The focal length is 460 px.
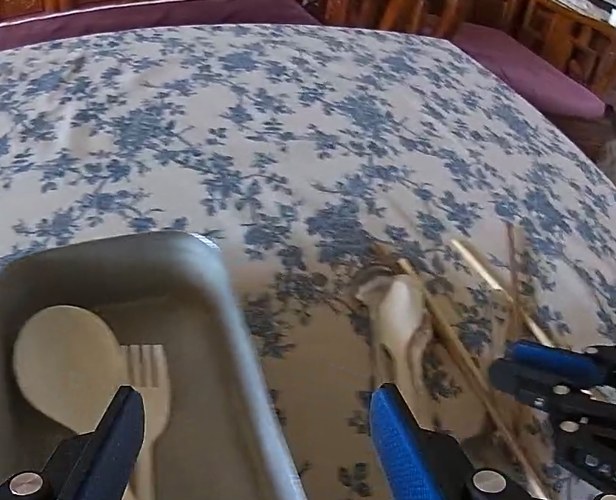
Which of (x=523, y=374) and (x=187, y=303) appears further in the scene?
(x=187, y=303)

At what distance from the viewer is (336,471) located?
209mm

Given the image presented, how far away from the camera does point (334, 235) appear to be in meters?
0.328

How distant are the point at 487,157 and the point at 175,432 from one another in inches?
16.28

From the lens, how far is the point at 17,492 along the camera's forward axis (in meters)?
0.062

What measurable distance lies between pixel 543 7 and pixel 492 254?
142.3 centimetres

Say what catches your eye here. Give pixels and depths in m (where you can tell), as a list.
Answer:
- white fork [150, 390]
- white spoon [65, 360]: 0.197 m

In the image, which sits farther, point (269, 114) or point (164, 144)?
point (269, 114)

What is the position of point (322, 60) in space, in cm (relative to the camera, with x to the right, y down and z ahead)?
(2.3, -24.9, 56.3)

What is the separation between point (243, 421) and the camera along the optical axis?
0.216 meters

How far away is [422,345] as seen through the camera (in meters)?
0.251

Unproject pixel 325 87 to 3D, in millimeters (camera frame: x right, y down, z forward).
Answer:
(23, -189, 505)

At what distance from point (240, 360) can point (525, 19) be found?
1670mm

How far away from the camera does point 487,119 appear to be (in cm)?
53.6

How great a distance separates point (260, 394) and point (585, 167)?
54.3 cm

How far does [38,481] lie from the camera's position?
67 mm

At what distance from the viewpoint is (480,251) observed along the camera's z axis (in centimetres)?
34.8

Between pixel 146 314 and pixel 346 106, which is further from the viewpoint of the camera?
pixel 346 106
